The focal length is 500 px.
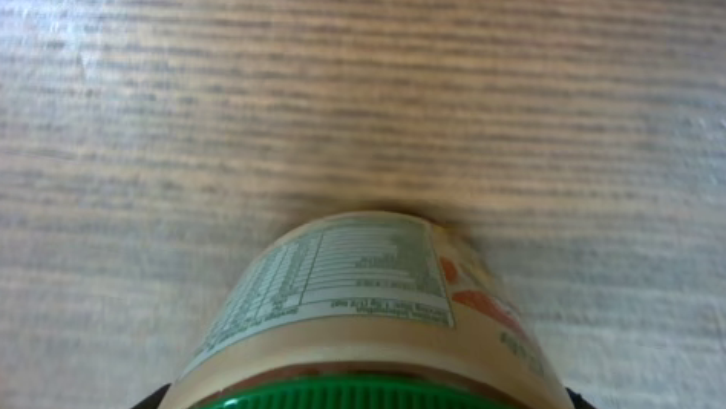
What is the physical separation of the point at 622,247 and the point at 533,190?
2.5cm

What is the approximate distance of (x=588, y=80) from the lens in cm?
10.2

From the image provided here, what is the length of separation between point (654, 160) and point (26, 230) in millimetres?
144

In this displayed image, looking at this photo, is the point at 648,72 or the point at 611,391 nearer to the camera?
the point at 648,72

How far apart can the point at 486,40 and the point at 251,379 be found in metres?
0.08

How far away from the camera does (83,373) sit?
0.13 metres

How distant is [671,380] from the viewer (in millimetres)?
122

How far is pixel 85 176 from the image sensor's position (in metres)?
0.11

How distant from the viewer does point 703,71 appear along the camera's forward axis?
0.331ft

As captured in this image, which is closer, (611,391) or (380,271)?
(380,271)

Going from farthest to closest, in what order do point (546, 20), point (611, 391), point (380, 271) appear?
1. point (611, 391)
2. point (546, 20)
3. point (380, 271)

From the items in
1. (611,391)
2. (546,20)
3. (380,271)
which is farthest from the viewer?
(611,391)

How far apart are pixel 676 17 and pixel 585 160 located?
32 mm

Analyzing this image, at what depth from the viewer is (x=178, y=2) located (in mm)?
101

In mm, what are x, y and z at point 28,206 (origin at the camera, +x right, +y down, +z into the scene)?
(-78, 0, 115)

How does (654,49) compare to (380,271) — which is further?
(654,49)

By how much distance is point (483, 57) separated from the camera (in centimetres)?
10.2

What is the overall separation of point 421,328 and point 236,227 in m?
0.06

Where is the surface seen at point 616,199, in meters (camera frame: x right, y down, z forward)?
(0.056, -0.001, 0.109)

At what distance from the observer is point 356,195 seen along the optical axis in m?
0.11

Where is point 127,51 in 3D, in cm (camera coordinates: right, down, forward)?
(-4.9, -3.2, 10.4)

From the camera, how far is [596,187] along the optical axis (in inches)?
4.27

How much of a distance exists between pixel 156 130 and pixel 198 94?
1.3 cm
